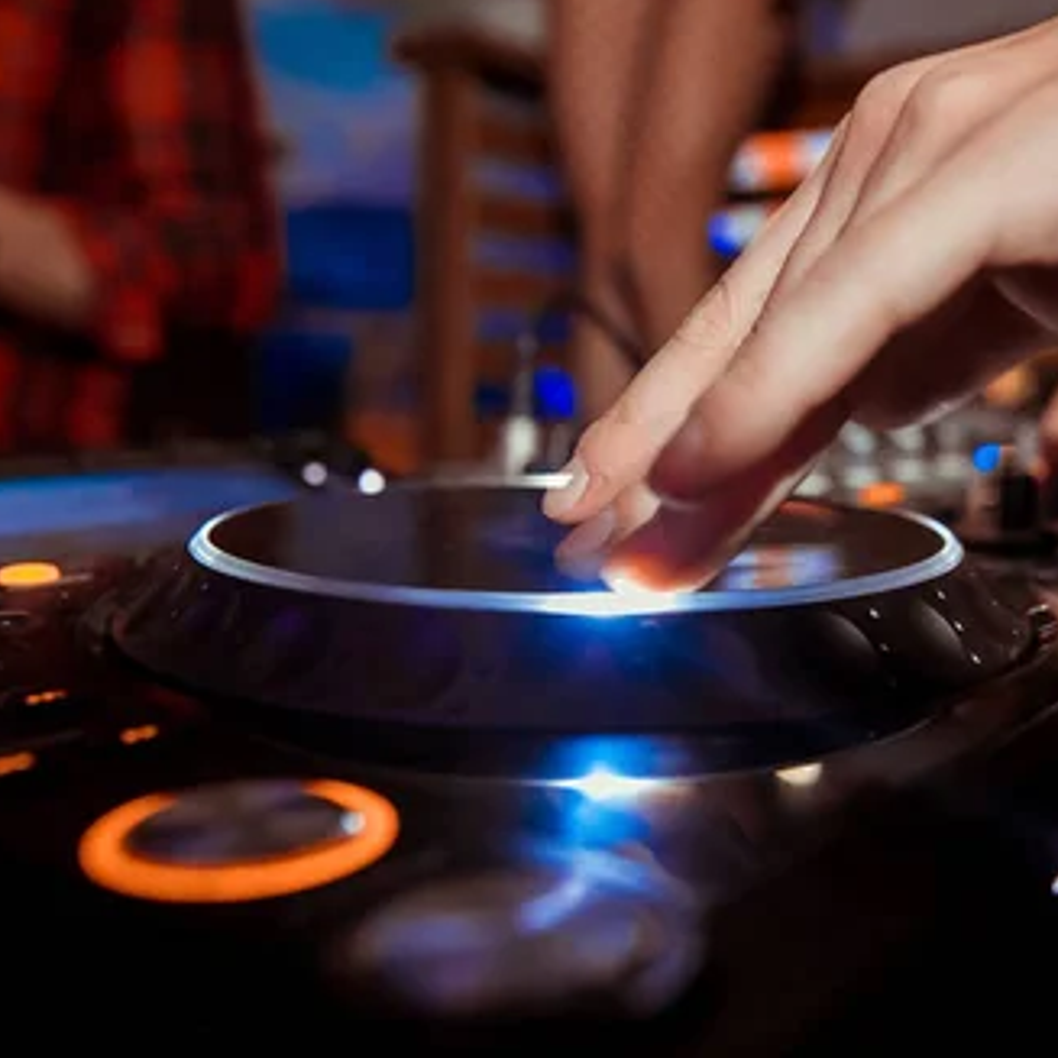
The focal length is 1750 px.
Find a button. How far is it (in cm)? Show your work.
Location: (535, 943)
Edges: (344, 952), (700, 930)
Span in pixels = √((700 - 344)² + (952 - 930)²) = 357 px
True span ≈ 4.4 cm
Distance from the camera = focal length × true span / span in pixels = 1750 × 4.4 / 357 = 21.6 cm
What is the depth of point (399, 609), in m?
0.294
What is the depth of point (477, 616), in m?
0.291
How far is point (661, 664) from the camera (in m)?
0.288
